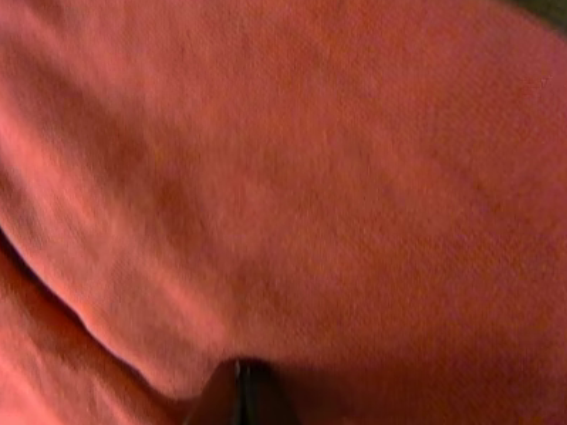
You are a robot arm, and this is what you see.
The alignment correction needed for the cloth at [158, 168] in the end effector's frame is 1.8 centimeters to the left and 3.9 centimeters up.
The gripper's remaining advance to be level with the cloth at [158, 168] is 2.2 centimeters.
